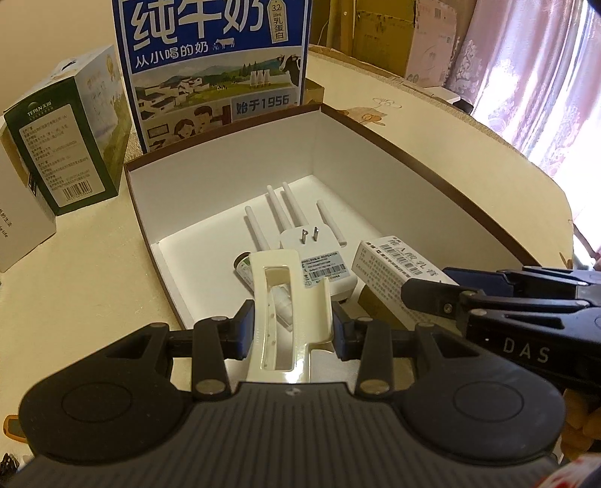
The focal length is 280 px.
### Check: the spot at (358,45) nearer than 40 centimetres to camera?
no

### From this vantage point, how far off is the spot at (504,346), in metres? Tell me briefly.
In camera coordinates, the spot at (504,346) has a depth of 0.078 metres.

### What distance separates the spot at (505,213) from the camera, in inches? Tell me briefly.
The camera sees the spot at (505,213) at a depth of 15.5 inches.

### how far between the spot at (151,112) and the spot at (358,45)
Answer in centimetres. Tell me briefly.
distance from the spot at (151,112) to the spot at (358,45) is roughly 96.0 centimetres

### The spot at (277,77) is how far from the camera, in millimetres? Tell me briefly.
From where the picture was taken, the spot at (277,77) is about 312 millimetres away.

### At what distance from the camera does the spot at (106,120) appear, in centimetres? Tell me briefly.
The camera sees the spot at (106,120) at a depth of 34.0 centimetres.

